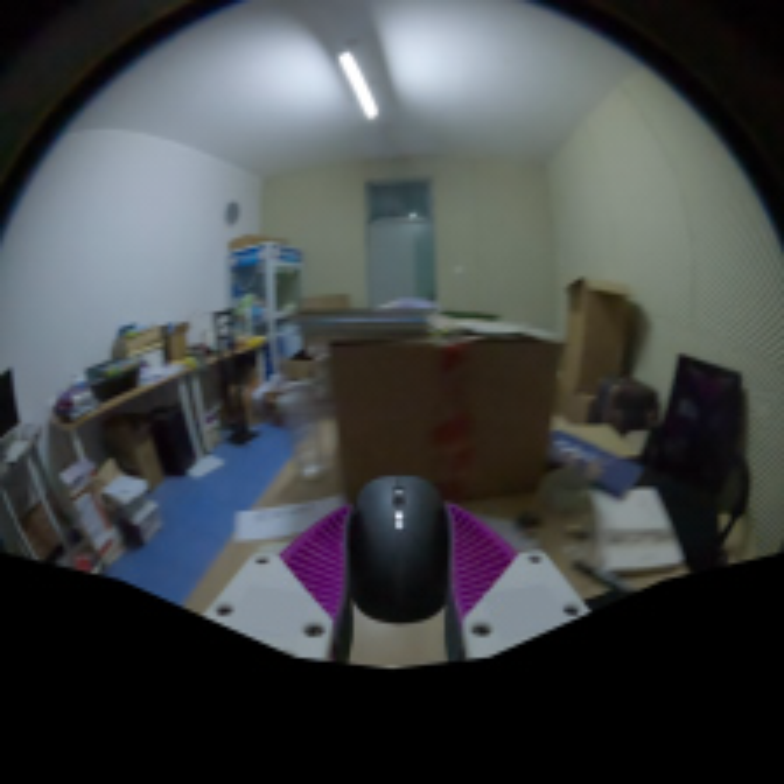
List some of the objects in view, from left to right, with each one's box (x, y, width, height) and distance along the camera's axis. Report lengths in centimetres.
1. wooden desk: [49, 343, 213, 115], 197.6 cm
2. black computer tower: [150, 406, 46, 70], 170.8 cm
3. wooden desk: [186, 424, 500, 188], 61.0 cm
4. metal storage shelf: [231, 242, 70, 129], 295.2 cm
5. white paper sheet: [234, 497, 112, 45], 49.5 cm
6. large cardboard box: [329, 336, 231, 164], 50.1 cm
7. large cardboard box: [560, 276, 70, 123], 168.6 cm

